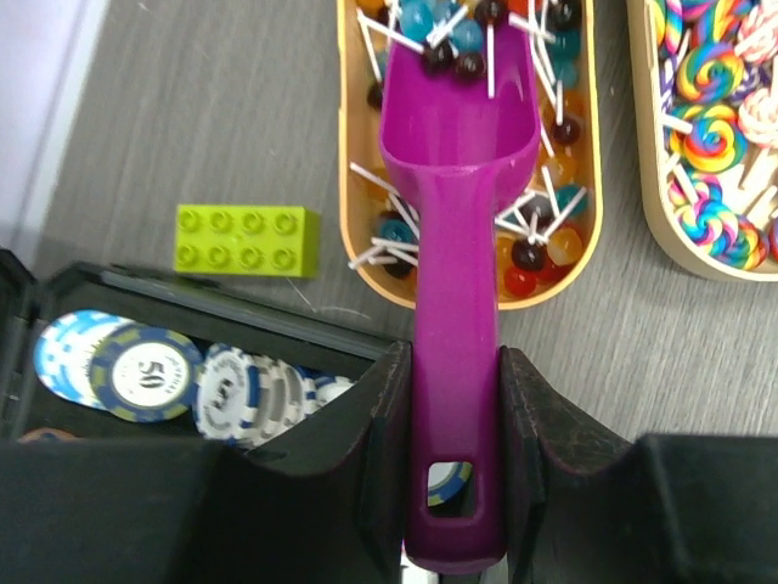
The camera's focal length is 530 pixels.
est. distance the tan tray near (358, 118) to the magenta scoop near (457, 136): 6.0 cm
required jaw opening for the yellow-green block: 3.1 cm
